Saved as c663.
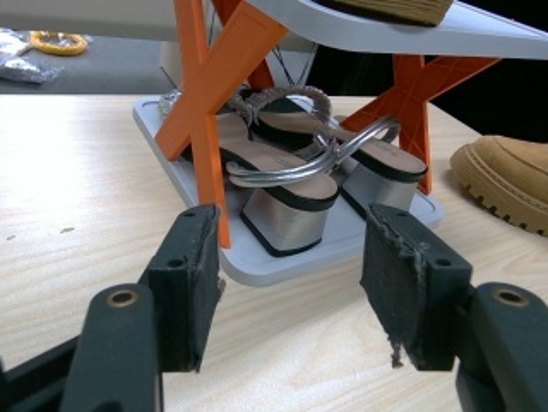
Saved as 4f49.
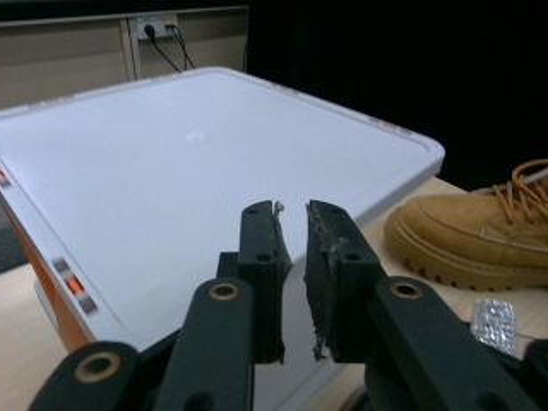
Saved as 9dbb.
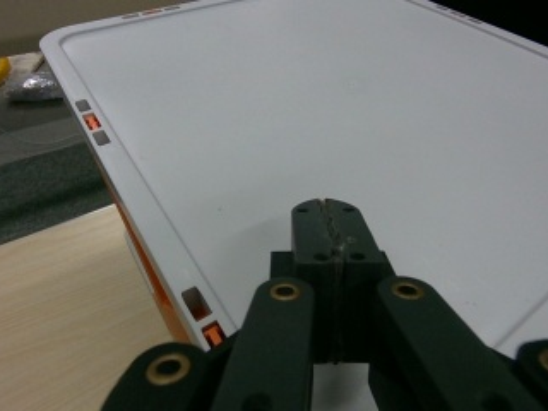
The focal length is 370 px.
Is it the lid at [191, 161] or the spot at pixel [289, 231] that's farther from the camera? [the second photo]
The lid at [191, 161].
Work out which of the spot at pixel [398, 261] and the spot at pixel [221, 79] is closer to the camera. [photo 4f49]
The spot at pixel [221, 79].
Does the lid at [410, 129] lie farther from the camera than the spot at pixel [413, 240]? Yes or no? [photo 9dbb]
Yes.
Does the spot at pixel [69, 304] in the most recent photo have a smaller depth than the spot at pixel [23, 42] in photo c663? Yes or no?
Yes.
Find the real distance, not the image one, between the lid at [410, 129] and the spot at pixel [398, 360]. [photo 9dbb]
0.119 m.
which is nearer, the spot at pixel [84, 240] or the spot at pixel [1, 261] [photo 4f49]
The spot at pixel [84, 240].
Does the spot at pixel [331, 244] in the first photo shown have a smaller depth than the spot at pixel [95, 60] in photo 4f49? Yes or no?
Yes.
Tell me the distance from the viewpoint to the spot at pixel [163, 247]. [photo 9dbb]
0.111 m.
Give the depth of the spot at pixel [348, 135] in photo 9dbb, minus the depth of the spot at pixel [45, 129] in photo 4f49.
-0.105 m.
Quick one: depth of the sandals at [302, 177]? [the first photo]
0.216 m.
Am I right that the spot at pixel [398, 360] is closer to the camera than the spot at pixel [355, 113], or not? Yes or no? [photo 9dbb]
Yes.
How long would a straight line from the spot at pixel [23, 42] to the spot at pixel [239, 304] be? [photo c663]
2.215 m.
